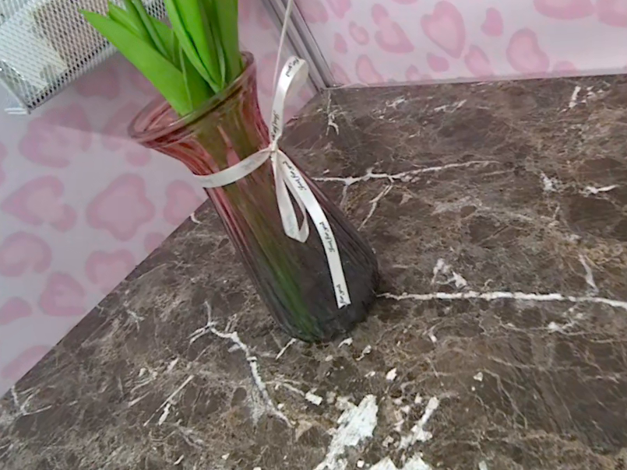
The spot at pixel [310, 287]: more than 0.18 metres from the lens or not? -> Yes
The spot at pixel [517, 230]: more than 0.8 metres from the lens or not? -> No
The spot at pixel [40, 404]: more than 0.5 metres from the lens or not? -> Yes
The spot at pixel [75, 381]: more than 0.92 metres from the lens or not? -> No
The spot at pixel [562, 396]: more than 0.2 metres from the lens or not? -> Yes
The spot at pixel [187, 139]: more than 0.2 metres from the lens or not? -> Yes
